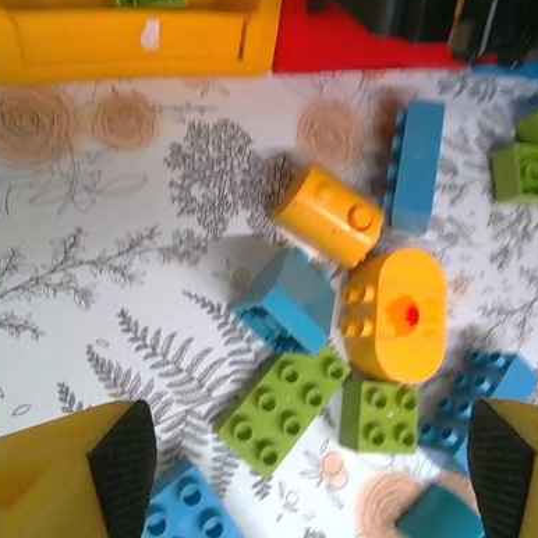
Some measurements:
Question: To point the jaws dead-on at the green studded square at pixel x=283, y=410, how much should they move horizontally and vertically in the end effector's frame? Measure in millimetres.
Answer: left: 10 millimetres; down: 109 millimetres

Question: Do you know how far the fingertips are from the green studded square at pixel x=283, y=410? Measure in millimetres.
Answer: 158 millimetres

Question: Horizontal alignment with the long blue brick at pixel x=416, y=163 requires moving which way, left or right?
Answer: right

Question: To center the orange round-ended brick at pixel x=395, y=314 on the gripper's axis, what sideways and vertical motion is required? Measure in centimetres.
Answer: right: 4.1 centimetres; down: 7.5 centimetres

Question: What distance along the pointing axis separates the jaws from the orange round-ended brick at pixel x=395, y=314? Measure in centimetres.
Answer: 14.0 centimetres

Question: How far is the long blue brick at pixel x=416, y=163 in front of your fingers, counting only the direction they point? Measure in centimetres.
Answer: 19.1 centimetres

